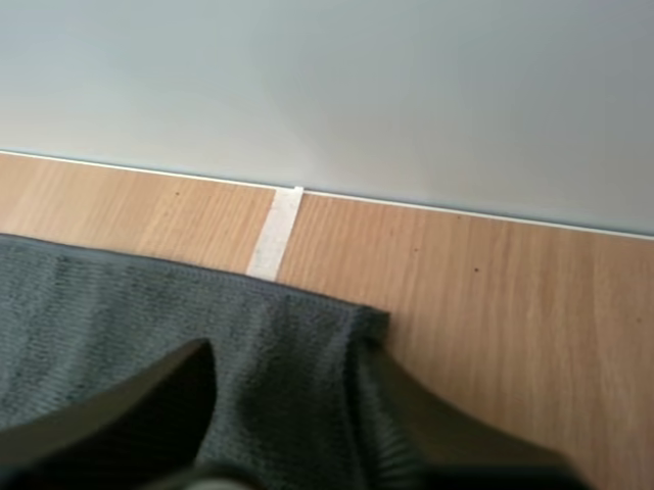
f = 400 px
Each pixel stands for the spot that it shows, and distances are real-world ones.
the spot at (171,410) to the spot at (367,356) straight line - 4.7 centimeters
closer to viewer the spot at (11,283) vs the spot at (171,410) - The spot at (171,410)
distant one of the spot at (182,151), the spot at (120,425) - The spot at (182,151)
